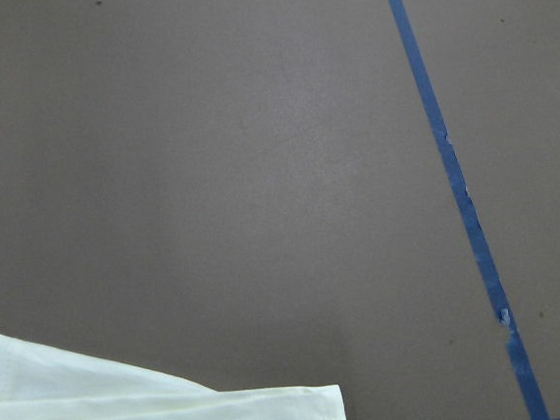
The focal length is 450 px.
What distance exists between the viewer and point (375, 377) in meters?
0.237

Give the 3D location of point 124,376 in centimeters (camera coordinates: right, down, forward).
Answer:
(-7.9, 8.4, 23.2)

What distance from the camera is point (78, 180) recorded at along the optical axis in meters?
0.275

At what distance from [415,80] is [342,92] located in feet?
0.170

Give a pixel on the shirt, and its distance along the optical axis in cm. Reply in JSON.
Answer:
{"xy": [150, 405], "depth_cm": 22.6}

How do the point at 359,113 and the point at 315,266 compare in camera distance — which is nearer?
the point at 315,266

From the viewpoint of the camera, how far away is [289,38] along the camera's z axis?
320mm

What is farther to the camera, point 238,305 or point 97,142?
point 97,142

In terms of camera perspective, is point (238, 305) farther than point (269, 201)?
No

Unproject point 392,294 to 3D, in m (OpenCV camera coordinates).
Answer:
(0.063, 0.048, 0.254)

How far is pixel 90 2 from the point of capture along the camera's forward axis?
0.328m

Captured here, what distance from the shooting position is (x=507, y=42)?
1.065 ft

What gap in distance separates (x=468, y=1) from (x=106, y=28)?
26.6 cm

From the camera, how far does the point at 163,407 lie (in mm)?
225

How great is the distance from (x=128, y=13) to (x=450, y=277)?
0.921 ft

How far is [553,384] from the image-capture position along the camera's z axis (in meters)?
0.238

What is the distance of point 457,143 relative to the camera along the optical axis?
29.2 centimetres

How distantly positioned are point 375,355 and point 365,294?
33 millimetres
